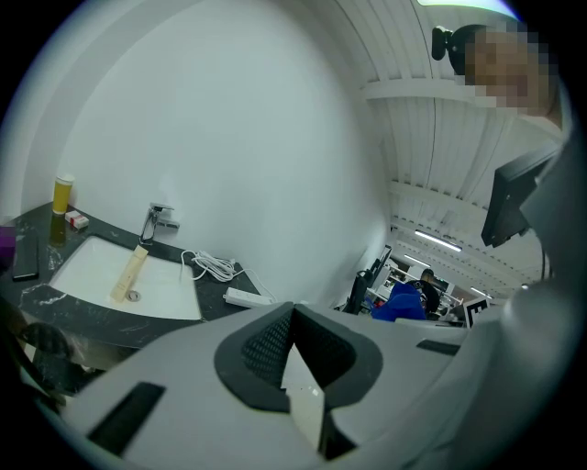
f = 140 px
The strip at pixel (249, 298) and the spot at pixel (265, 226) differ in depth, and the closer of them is the strip at pixel (249, 298).
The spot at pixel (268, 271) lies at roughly 138 centimetres from the camera.
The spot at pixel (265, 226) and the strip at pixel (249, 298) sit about 66 centimetres from each other.
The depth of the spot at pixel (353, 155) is 163 centimetres.
